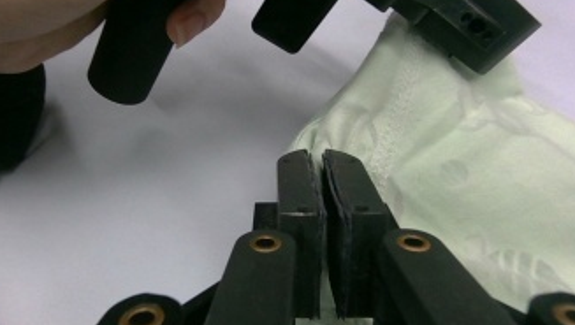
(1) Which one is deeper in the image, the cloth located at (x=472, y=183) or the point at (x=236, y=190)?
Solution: The point at (x=236, y=190)
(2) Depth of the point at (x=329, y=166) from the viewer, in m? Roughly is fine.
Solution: Roughly 0.10 metres
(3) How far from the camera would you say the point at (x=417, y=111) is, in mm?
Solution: Roughly 123 millimetres
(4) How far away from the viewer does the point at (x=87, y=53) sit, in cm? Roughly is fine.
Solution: Roughly 20 centimetres
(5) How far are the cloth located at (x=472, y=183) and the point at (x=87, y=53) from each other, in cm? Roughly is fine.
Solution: Roughly 20 centimetres
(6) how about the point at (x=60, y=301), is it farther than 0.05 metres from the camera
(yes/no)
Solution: Yes
